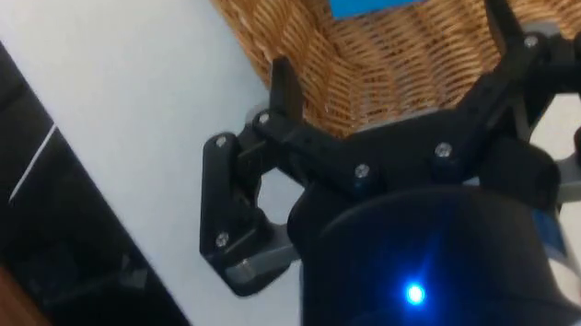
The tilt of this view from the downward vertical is 37 degrees.
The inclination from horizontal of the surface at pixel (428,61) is 57 degrees.
